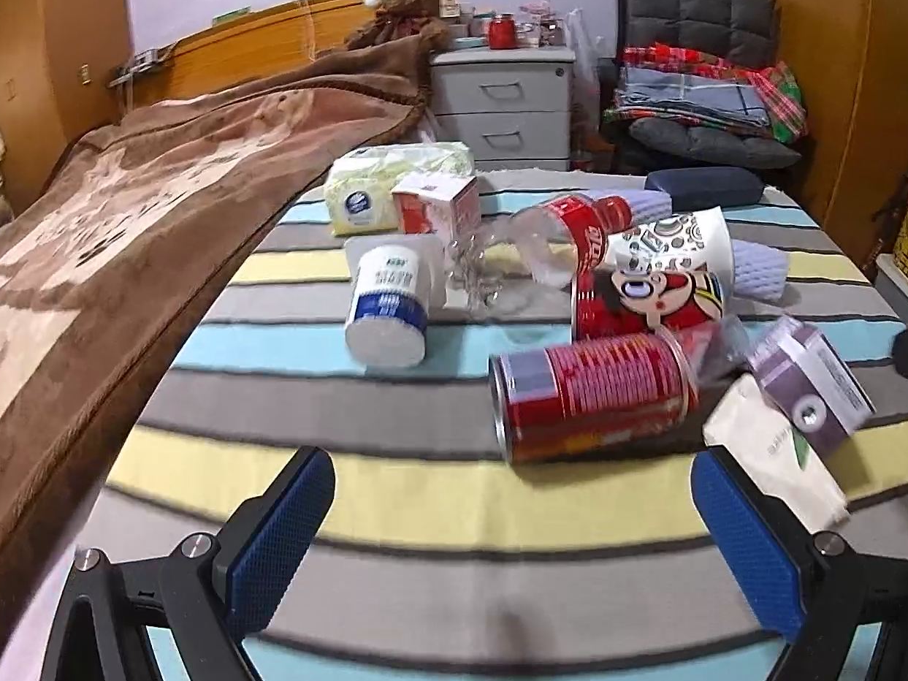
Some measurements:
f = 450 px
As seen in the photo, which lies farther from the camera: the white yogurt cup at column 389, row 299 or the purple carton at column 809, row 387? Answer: The white yogurt cup is farther.
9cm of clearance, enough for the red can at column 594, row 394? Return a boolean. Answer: true
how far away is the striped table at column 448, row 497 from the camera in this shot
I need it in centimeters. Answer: The depth is 19.0cm.
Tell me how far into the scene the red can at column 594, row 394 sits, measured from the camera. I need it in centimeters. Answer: Maybe 18.3cm.
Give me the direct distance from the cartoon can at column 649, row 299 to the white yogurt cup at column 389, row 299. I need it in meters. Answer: Just about 0.135m.
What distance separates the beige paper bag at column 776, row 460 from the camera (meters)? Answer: 0.154m.
